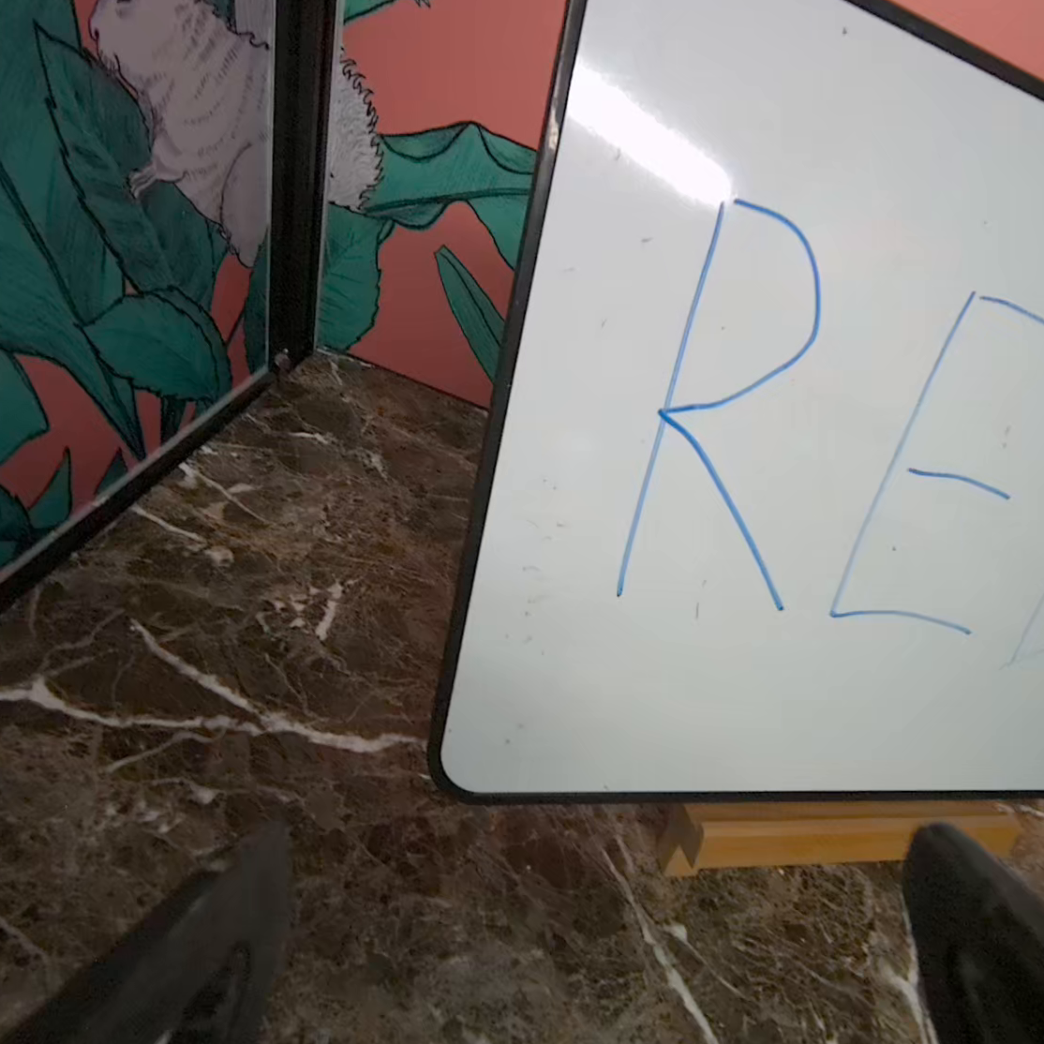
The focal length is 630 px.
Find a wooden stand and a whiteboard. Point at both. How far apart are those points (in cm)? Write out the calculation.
Wooden stand: at (823, 832), depth ≈ 28.8 cm
Whiteboard: at (870, 439), depth ≈ 25.6 cm
Offset across the image ≈ 16.6 cm
Depth offset = 28.8 − 25.6 = 3.2 cm
Straight-line distance = √(offset across the image² + depth offset²) = √(16.6² + 3.2²) = 16.9 cm
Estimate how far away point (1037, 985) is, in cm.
6.8
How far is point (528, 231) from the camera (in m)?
0.197
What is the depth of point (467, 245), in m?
0.526
